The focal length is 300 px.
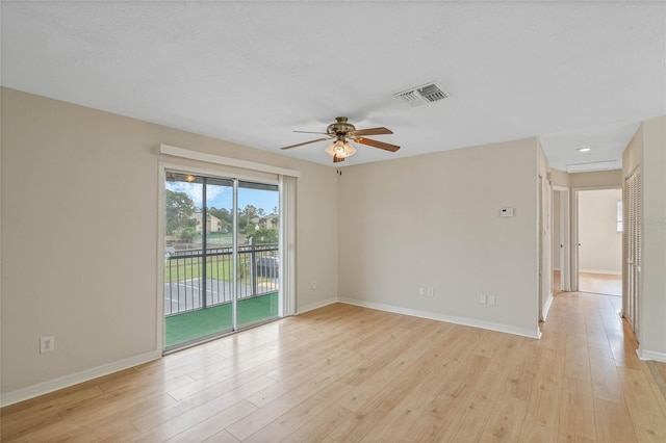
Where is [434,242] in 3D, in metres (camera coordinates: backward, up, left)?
(-4.53, -0.32, -1.53)

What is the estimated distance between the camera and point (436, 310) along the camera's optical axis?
14.8 ft

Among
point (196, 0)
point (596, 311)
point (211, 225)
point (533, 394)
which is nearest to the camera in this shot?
point (196, 0)

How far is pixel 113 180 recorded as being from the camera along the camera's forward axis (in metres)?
2.93

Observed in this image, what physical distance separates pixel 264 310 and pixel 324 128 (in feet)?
9.32

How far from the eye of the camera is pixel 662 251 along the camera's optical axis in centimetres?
304

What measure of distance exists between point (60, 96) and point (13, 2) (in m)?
1.26

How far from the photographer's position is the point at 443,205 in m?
4.45

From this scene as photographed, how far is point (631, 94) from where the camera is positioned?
2.49m

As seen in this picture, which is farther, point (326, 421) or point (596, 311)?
point (596, 311)

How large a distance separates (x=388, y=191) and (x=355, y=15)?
3575 mm

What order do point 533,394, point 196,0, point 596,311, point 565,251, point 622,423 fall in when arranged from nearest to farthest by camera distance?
point 196,0 → point 622,423 → point 533,394 → point 596,311 → point 565,251

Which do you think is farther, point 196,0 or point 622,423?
point 622,423

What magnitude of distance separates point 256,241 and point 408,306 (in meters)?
2.57

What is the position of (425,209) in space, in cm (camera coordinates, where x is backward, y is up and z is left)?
(-462, 18, -141)

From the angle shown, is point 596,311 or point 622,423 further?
point 596,311

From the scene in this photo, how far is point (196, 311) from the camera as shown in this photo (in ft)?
13.8

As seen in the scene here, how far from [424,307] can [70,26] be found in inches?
187

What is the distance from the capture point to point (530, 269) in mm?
3760

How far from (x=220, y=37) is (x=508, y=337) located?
4.29m

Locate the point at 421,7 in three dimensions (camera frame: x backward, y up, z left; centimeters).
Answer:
(-152, 108, -45)

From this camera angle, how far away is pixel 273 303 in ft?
15.3

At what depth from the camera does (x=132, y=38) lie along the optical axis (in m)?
1.79
